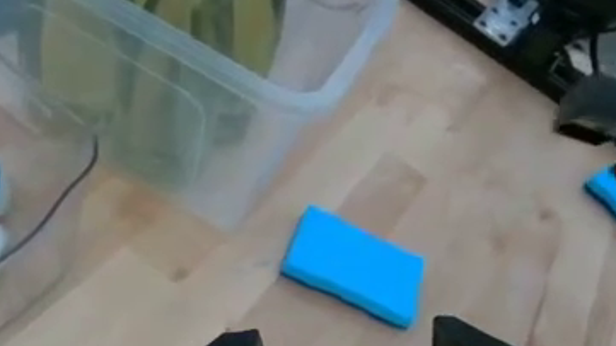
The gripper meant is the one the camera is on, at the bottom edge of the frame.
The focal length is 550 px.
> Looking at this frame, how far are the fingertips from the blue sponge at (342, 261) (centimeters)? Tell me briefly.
Roughly 30.0 cm.
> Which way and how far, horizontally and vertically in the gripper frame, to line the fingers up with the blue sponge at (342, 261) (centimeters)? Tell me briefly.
Move the gripper 2.6 cm right and 9.9 cm down.
